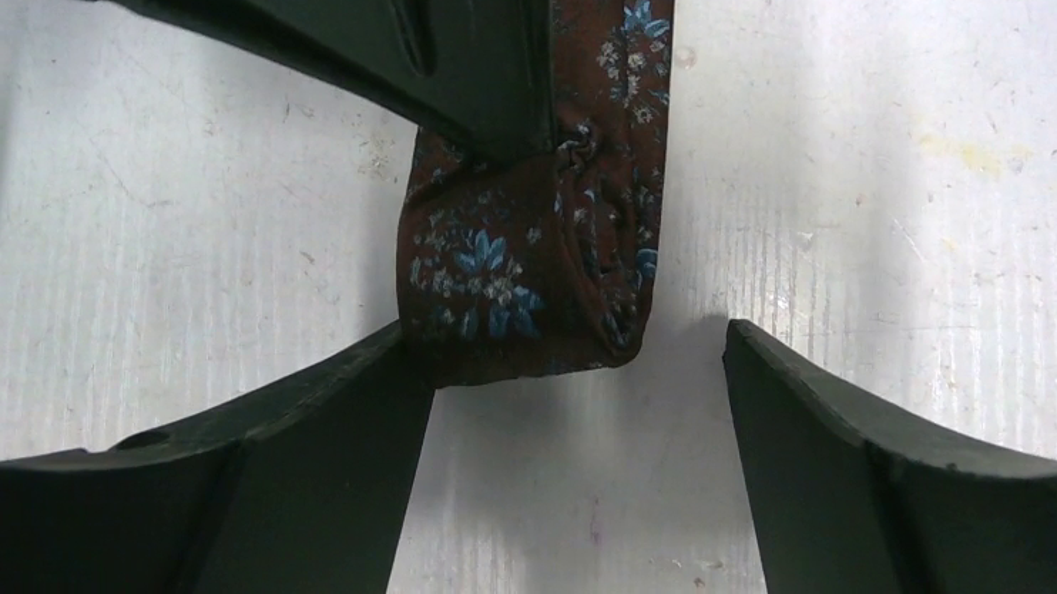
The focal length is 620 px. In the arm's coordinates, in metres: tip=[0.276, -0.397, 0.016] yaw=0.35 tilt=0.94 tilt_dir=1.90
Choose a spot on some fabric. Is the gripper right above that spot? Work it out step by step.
Fabric: at (526, 237)
Spot straight below the gripper: (579, 329)
Error right in the image ≈ -0.009 m
Error up in the image ≈ 0.019 m
Image right, in the arm's axes = (cos(yaw), sin(yaw)) = (cos(0.35), sin(0.35)) = (0.939, 0.343)
Image up, in the arm's axes = (-sin(yaw), cos(yaw)) = (-0.343, 0.939)
Move = error right × image right + error up × image up = -0.009 × (0.939, 0.343) + 0.019 × (-0.343, 0.939) = (-0.015, 0.015) m
New position = tip + move = (0.276, -0.397) + (-0.015, 0.015) = (0.261, -0.382) m
Length of the move = √((-0.015)² + 0.015²) = 0.021 m
Lined up (within 0.02 m)? 0.021 ≥ 0.02, so no
